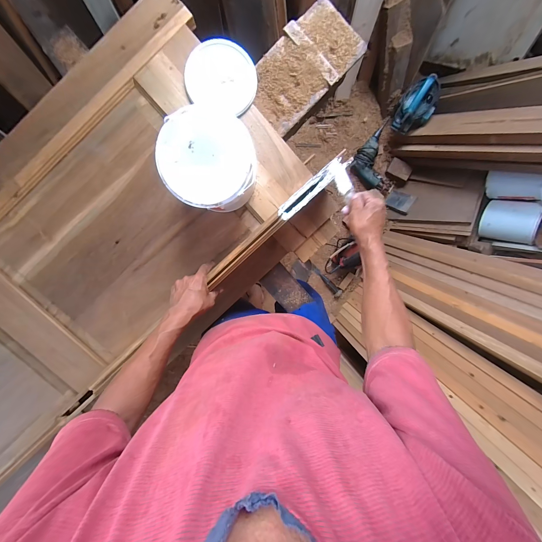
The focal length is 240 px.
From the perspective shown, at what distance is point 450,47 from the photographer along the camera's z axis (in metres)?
1.008

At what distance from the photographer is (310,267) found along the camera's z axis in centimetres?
131.9

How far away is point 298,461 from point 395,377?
0.622 feet

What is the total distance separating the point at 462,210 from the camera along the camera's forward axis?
1.056m

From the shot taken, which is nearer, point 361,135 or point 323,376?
point 323,376

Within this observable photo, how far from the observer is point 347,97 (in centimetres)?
113.7

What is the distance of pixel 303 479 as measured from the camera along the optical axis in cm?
18.8

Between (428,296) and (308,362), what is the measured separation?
0.805 metres

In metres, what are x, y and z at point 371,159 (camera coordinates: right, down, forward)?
(0.489, -0.545, 1.178)

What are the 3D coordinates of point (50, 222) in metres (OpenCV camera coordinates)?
(-0.575, -0.126, 0.631)

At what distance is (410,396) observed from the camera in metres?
0.282

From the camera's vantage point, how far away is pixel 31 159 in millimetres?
603

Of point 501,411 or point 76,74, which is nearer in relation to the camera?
point 76,74

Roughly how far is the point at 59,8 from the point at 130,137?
1.413ft

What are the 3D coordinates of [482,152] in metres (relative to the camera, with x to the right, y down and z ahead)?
(0.822, -0.463, 0.941)

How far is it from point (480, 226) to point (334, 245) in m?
0.639

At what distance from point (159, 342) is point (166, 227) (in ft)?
1.063

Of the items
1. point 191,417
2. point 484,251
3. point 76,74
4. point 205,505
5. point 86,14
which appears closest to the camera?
point 205,505

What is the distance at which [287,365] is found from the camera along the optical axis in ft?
1.240

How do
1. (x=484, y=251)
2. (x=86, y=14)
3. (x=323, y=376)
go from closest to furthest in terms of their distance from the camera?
(x=323, y=376)
(x=86, y=14)
(x=484, y=251)

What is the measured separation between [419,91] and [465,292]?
83.3 centimetres

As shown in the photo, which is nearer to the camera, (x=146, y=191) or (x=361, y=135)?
(x=146, y=191)

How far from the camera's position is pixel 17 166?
0.601m
